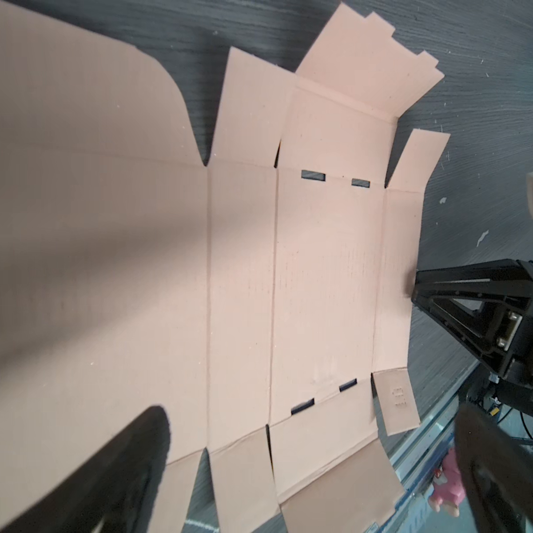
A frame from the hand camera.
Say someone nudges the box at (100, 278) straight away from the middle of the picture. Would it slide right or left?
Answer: Left.
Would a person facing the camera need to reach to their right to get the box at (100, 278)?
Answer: Yes.
